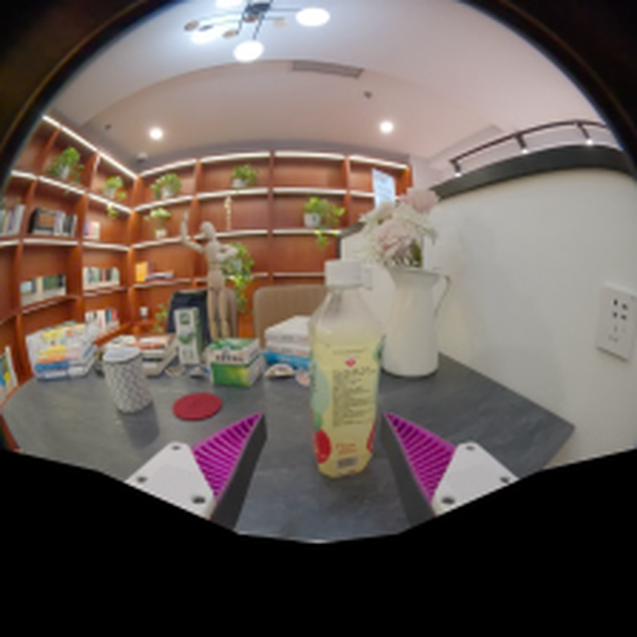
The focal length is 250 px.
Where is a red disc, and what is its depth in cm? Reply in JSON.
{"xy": [194, 405], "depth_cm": 36.4}
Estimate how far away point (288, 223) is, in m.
2.359
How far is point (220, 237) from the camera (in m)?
2.224
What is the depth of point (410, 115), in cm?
152.3
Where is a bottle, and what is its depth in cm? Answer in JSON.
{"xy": [345, 339], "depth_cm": 18.8}
